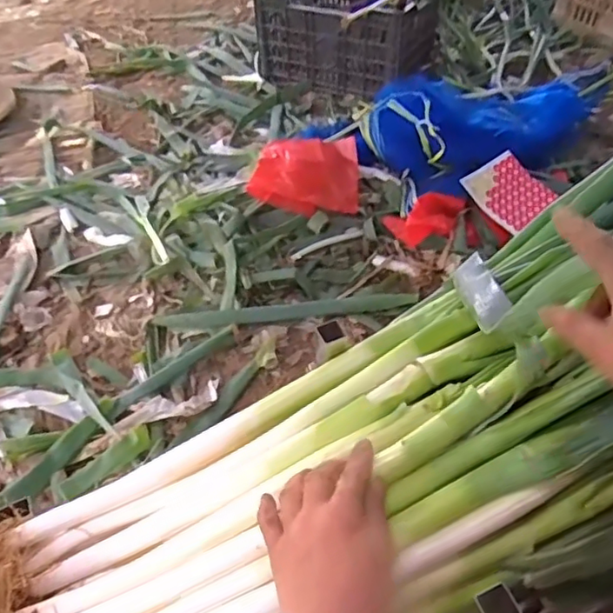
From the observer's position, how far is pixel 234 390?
1043 mm

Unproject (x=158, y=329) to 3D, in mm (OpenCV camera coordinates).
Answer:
(-284, 44, 1140)

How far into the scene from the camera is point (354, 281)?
4.040ft

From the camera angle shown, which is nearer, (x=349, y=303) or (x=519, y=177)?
(x=349, y=303)

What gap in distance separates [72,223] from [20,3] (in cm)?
152.9

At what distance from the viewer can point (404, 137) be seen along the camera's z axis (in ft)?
4.499

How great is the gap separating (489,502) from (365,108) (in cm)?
133.1

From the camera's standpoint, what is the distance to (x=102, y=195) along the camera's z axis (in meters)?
1.419

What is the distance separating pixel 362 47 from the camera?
5.348 ft

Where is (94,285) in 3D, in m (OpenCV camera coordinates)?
(-0.439, -0.042, 1.234)

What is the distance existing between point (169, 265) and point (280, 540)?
86.7cm

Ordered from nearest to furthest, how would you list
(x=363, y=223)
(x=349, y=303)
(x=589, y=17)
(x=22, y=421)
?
(x=22, y=421) < (x=349, y=303) < (x=363, y=223) < (x=589, y=17)

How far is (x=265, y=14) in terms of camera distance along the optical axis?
5.556 feet

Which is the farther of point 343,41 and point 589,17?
point 589,17

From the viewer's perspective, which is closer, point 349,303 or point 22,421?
point 22,421

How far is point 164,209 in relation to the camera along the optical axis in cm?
133.4

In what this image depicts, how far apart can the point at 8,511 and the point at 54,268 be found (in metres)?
0.808

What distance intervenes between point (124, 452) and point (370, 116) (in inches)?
36.79

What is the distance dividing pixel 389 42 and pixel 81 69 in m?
0.971

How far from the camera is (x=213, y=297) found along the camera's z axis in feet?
3.835

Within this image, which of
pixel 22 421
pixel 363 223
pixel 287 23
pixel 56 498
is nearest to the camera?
pixel 56 498

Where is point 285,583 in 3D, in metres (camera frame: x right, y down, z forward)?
(-0.015, 0.196, 0.410)

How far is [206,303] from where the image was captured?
1.165 meters
